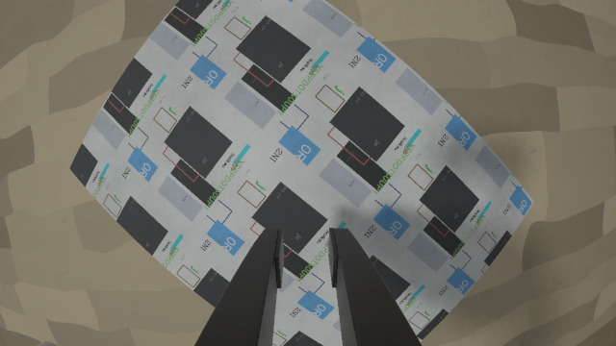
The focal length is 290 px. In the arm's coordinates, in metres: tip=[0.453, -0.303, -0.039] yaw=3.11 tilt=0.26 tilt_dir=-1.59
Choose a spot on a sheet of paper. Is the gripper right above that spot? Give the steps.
Sheet of paper: pixel (296, 160)
Going straight down, the gripper lands at: (306, 212)
Offset right in the image: about -0.005 m
Offset up in the image: about 0.032 m
Image right, in the arm's axes = (cos(yaw), sin(yaw)) = (cos(3.11), sin(3.11)) = (-1.000, 0.032)
Image up, in the arm's axes = (-sin(yaw), cos(yaw)) = (-0.032, -1.000)
Move = offset right * image right + offset up * image up = -0.005 * (-1.000, 0.032) + 0.032 * (-0.032, -1.000) = (0.004, -0.032) m
Target = tip + move = (0.453, -0.303) + (0.004, -0.032) = (0.457, -0.335) m
Length of the move = sqrt(0.004^2 + (-0.032)^2) = 0.032 m
Lined up (within 0.02 m)? 0.032 >= 0.02, so no
